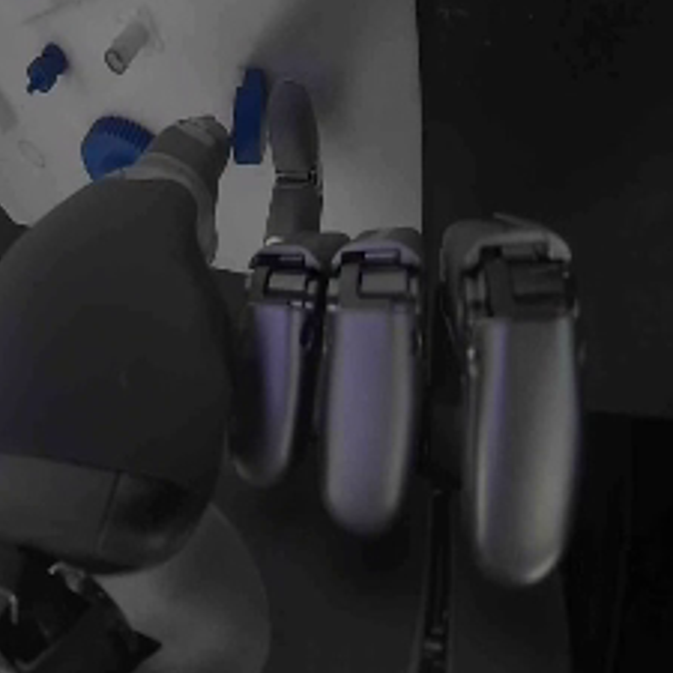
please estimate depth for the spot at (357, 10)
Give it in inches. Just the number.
4.0
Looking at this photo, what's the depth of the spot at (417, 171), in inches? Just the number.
5.8
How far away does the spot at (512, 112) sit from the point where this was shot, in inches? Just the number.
4.9
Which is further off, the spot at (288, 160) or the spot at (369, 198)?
spot at (369, 198)
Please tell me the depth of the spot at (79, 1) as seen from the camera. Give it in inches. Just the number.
4.2
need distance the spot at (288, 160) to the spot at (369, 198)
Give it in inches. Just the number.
2.1
